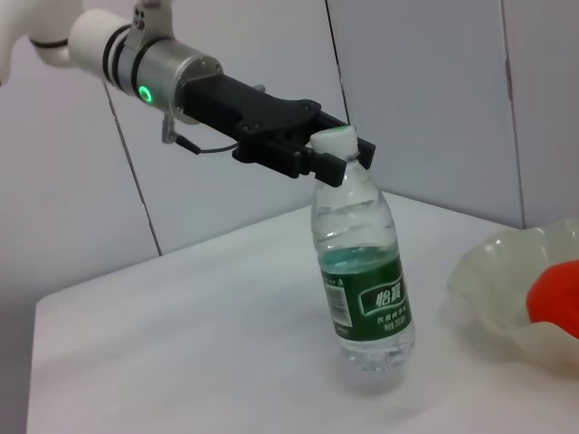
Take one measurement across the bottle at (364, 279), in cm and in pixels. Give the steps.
Physical size ~ 18.7 cm
Endpoints: (331, 129), (384, 370)
Size in the image = sqrt((384 - 331)**2 + (370 - 129)**2) = 247 px
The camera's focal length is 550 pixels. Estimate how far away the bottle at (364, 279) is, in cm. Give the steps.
Distance from the camera = focal length * physical size / size in the image = 550 * 18.7 / 247 = 41.6 cm
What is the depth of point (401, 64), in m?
0.83
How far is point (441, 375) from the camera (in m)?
0.46
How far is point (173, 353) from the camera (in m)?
0.60
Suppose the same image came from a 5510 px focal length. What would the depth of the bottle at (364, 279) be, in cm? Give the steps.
Distance from the camera = focal length * physical size / size in the image = 5510 * 18.7 / 247 = 417.2 cm
